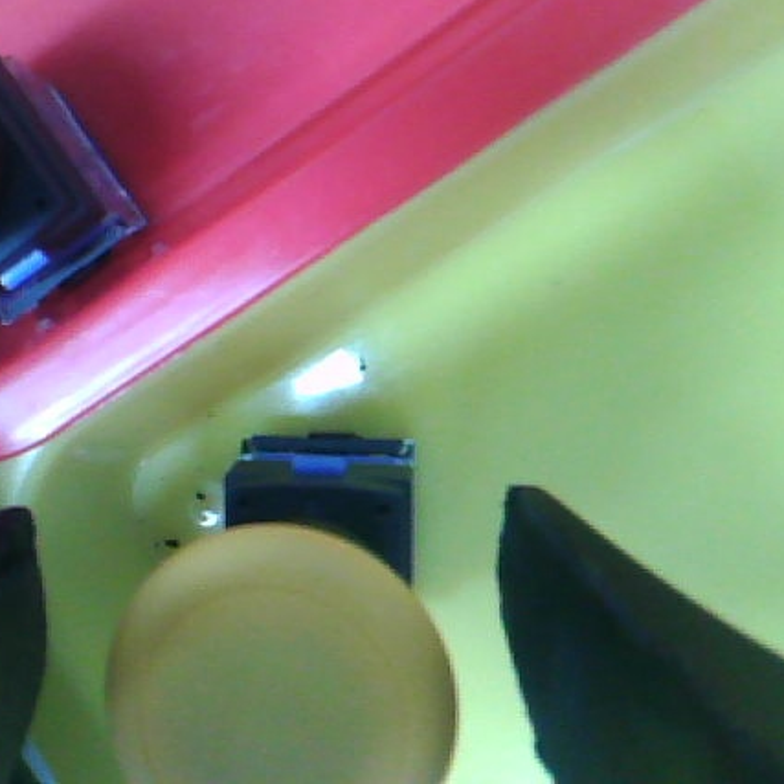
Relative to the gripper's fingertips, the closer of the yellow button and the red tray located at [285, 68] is the yellow button.
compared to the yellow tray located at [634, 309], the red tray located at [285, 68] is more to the left in this shot.
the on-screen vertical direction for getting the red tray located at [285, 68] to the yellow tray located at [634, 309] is down
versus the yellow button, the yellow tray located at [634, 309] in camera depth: farther
